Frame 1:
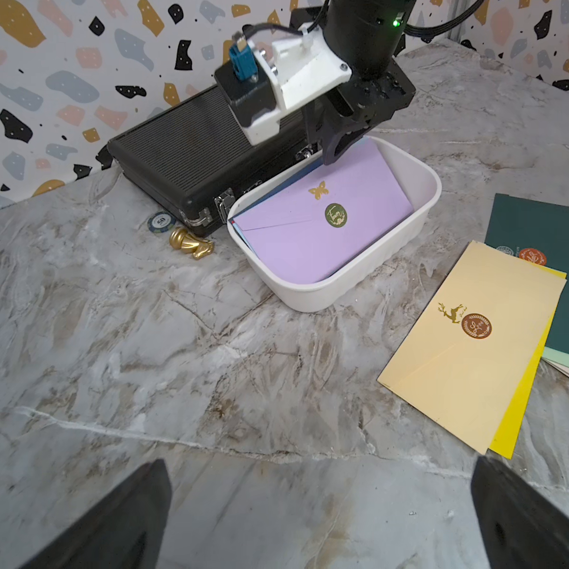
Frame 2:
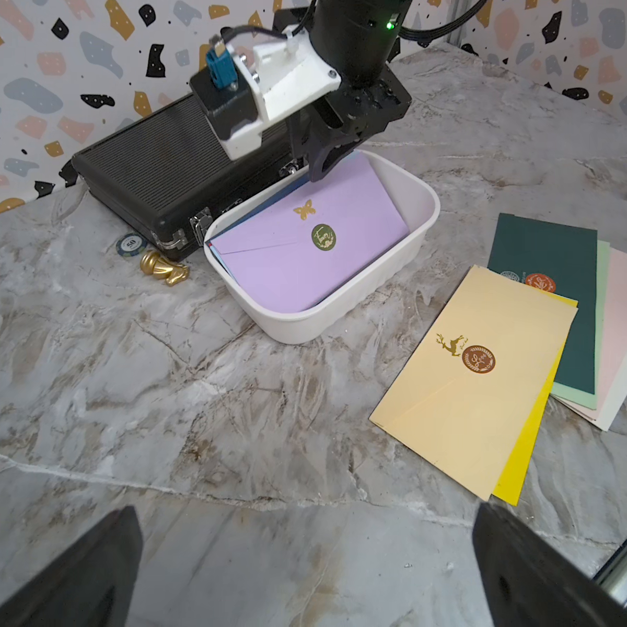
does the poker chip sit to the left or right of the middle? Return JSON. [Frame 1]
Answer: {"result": "left"}
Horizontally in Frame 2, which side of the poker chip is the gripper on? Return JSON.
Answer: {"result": "right"}
